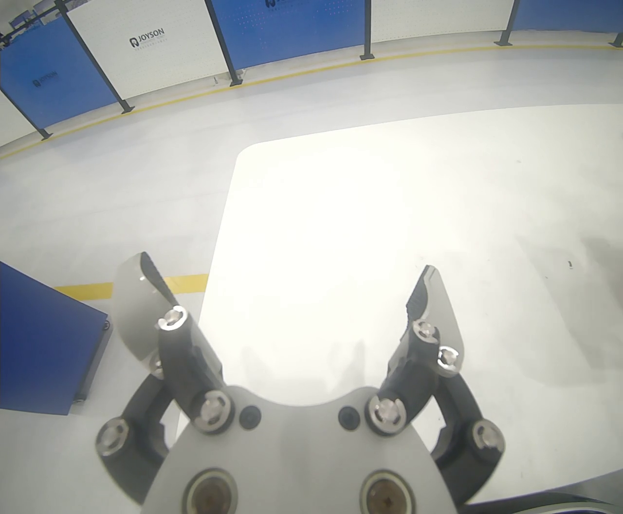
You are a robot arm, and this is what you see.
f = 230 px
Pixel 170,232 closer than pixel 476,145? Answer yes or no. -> no
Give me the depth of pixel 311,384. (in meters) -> 0.25 meters
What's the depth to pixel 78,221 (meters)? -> 1.69 meters
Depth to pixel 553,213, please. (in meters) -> 0.31 meters
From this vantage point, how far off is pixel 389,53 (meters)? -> 2.37 meters
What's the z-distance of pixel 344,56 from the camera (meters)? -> 2.47 meters
